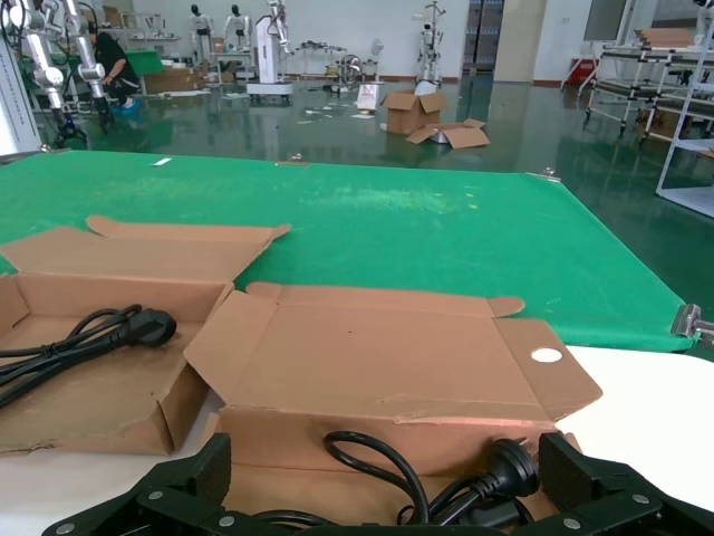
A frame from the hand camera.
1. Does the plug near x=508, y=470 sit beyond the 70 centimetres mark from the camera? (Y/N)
N
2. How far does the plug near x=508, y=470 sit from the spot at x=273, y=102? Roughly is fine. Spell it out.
five hundred sixty-eight centimetres
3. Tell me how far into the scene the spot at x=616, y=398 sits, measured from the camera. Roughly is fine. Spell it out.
thirty-nine centimetres
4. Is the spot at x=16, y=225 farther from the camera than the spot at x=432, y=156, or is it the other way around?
the spot at x=432, y=156
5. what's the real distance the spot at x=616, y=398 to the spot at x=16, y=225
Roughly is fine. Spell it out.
eighty-three centimetres
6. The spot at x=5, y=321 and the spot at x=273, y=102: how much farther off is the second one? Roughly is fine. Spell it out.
four hundred ninety-four centimetres
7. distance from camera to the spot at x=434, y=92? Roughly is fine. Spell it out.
three hundred fifty-two centimetres
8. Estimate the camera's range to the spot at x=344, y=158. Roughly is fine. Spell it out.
three hundred thirty centimetres
